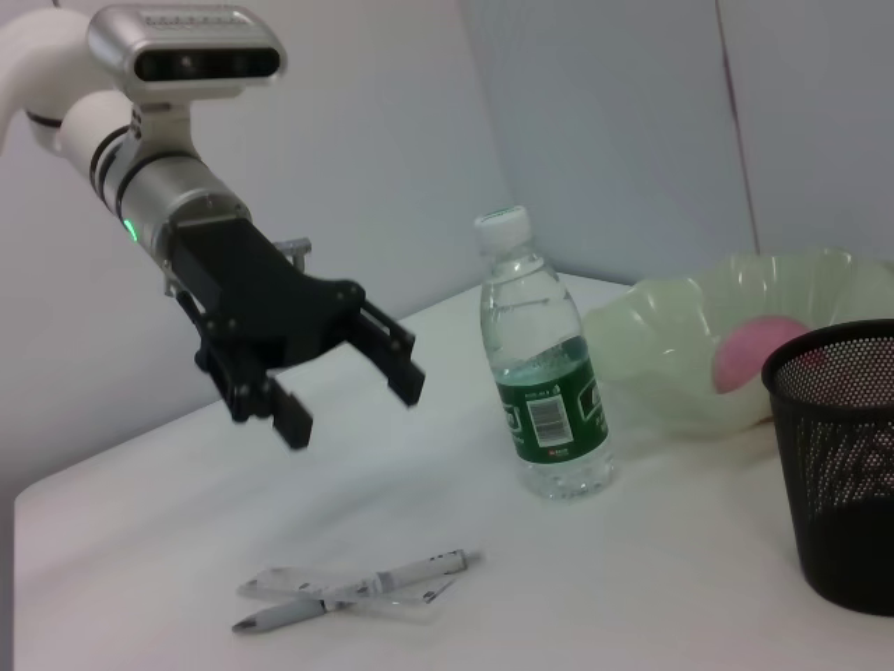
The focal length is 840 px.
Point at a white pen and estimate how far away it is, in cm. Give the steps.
Position in the image: (312, 604)
Edges: (233, 626), (481, 553)
Size in pixels = √((481 − 233)² + (626 − 553)²) = 259 px
Actual size ≈ 14.8 cm
Distance = focal length × actual size ÷ size in pixels = 840 × 14.8 ÷ 259 = 48.0 cm
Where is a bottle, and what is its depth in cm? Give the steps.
Position in the image: (535, 345)
Edges: (501, 212), (574, 496)
Size in pixels = √((574 − 501)² + (496 − 212)²) = 293 px
Actual size ≈ 18.0 cm
Distance = focal length × actual size ÷ size in pixels = 840 × 18.0 ÷ 293 = 51.6 cm
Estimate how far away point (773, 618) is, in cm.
38.3
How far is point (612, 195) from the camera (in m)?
0.85
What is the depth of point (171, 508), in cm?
67.9
